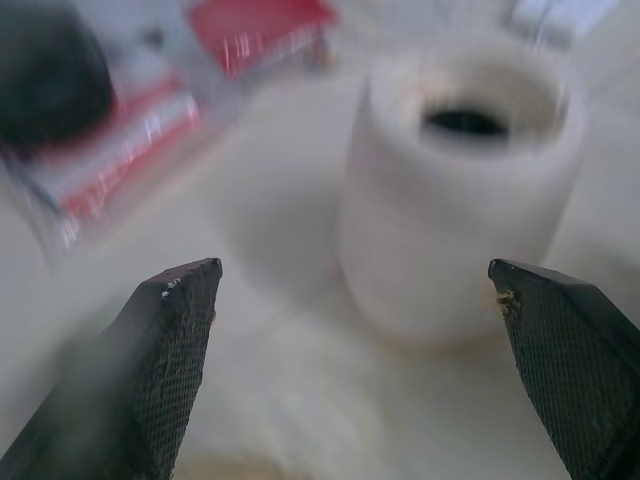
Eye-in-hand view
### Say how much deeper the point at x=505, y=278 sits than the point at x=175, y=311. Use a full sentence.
How much farther the point at x=505, y=278 is than the point at x=175, y=311 from the camera: 1 inch.

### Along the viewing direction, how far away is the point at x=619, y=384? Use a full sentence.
The point at x=619, y=384 lies at roughly 2 inches from the camera.

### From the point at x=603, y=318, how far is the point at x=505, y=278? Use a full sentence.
The point at x=505, y=278 lies at a distance from the point at x=603, y=318 of about 1 inch.

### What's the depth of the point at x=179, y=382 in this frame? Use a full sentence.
The point at x=179, y=382 appears at a camera distance of 3 inches.

